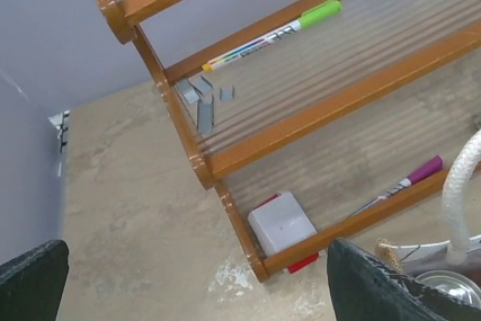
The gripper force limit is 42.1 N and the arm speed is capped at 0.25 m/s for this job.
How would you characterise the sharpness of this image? The image is somewhat soft, with limited fine detail.
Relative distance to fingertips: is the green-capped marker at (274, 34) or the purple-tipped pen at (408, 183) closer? the green-capped marker
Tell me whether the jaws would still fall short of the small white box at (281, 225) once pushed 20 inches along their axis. no
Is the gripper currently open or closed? The gripper is open.
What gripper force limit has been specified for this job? The specified gripper force limit is 42.1 N.
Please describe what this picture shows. The picture shows a brown wooden rack holding markers, small grey pieces and a white box with red edges, with two dark gripper fingers along the lower edge.
